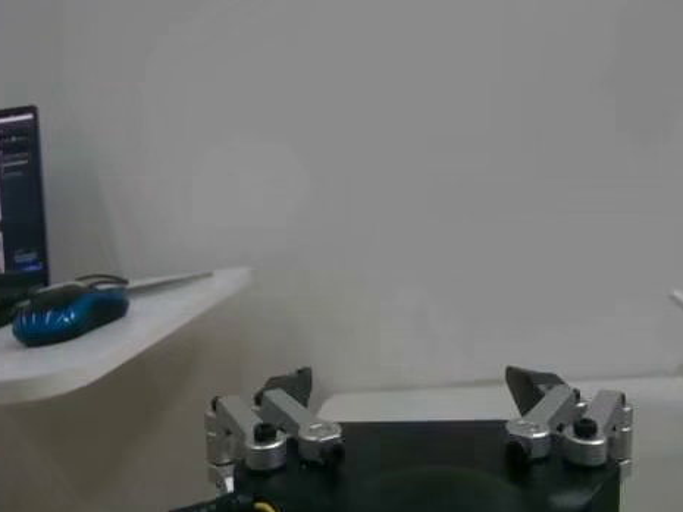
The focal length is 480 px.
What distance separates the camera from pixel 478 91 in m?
0.603

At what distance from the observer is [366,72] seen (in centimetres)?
63.5

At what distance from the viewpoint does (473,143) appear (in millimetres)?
614

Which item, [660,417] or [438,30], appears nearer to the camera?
[660,417]

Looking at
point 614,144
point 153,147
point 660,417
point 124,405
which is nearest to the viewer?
point 660,417

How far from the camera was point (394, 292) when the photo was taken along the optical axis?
674mm

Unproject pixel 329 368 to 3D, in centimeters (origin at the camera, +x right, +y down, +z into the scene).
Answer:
(-1.6, 16.7, 71.7)

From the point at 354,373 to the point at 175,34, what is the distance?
0.540 meters

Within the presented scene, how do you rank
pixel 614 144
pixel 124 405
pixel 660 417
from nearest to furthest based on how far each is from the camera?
pixel 660 417
pixel 614 144
pixel 124 405

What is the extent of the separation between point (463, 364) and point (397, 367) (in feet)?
0.310

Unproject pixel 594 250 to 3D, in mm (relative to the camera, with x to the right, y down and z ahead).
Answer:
(328, -8, 598)

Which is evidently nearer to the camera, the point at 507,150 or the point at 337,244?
the point at 507,150

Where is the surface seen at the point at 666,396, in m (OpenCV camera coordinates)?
(0.389, 0.169, 0.539)

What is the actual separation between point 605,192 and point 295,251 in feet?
1.383

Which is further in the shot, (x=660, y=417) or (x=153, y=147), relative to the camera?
(x=153, y=147)

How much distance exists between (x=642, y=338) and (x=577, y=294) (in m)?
0.104

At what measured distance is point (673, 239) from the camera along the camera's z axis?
1.874ft

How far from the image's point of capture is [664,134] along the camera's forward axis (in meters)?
0.555

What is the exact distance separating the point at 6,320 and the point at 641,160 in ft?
2.368

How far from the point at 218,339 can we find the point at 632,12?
0.708m

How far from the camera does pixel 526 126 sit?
0.595m

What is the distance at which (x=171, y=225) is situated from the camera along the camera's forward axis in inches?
29.07

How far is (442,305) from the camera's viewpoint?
25.99 inches
